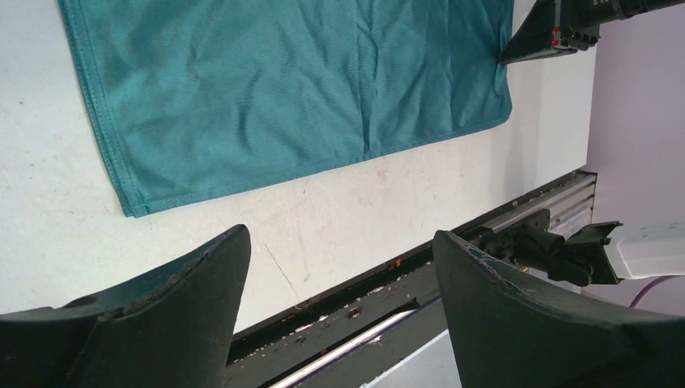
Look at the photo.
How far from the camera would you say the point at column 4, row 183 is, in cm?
21.4 cm.
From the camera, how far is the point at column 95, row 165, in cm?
23.8 cm.
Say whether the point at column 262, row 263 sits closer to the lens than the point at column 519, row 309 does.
No.
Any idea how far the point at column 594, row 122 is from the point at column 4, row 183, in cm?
89.8 cm.
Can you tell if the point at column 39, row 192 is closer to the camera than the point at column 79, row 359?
No.
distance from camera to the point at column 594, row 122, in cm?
72.3 cm.
